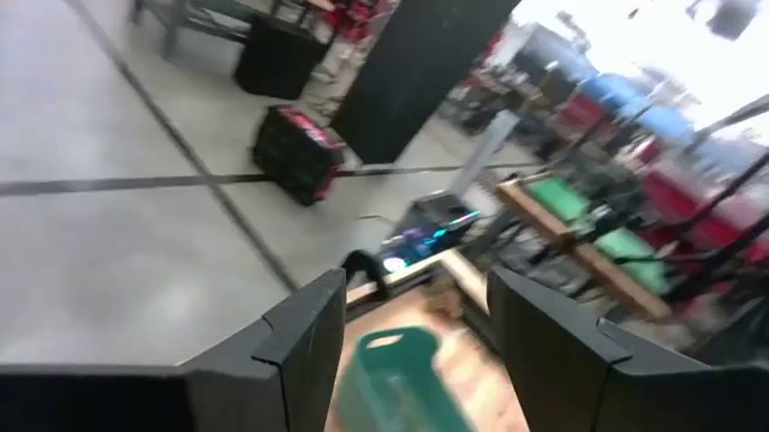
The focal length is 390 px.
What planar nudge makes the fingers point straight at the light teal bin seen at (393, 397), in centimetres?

0.3 cm to the left and 30.6 cm down.

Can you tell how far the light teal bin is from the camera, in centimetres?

46.7 cm.

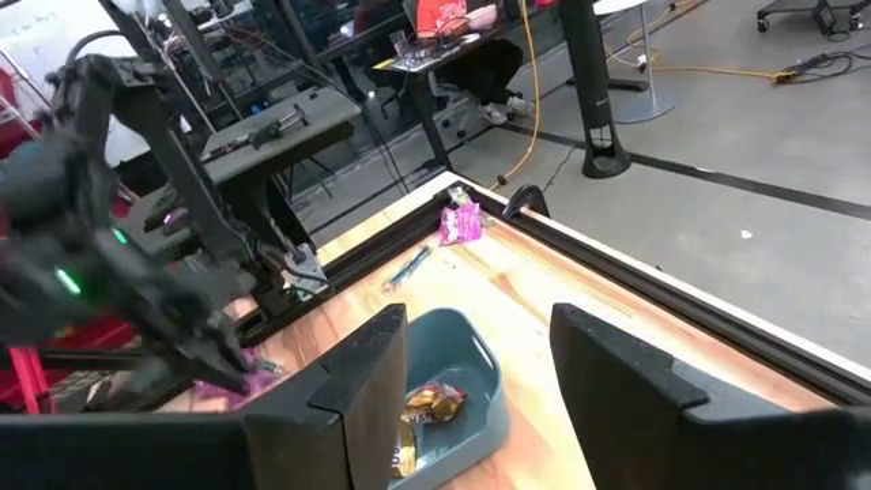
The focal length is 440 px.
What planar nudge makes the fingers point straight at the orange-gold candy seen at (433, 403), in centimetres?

2.2 cm to the left and 25.4 cm down.

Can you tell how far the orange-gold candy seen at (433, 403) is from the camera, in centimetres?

44.9 cm.

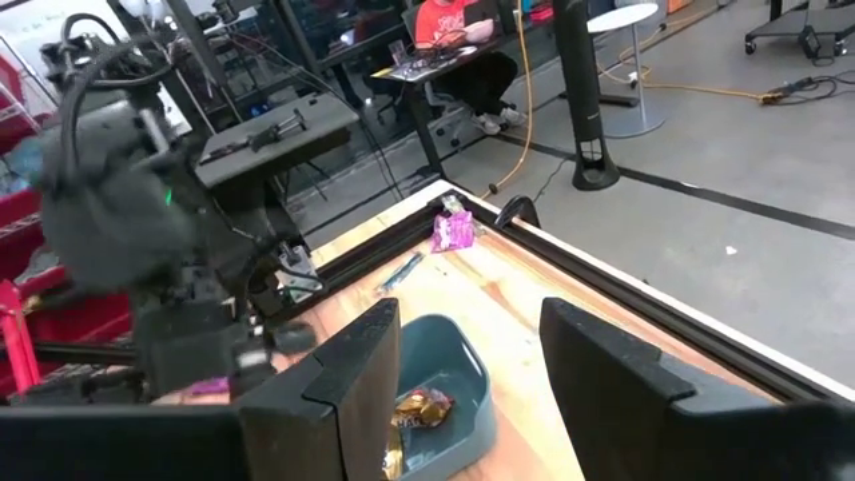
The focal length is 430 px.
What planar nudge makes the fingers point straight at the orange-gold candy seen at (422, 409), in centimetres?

2.5 cm to the left and 26.3 cm down.

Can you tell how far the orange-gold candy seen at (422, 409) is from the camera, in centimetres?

44.4 cm.

